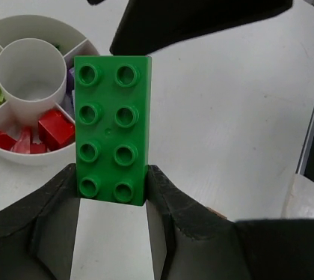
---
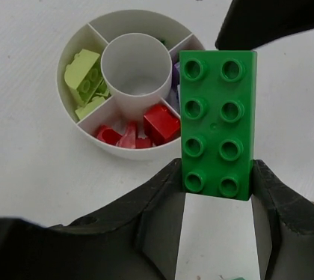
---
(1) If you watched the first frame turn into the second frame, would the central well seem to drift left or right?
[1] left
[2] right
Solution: [2] right
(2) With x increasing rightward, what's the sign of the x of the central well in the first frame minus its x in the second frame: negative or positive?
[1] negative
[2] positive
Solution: [1] negative
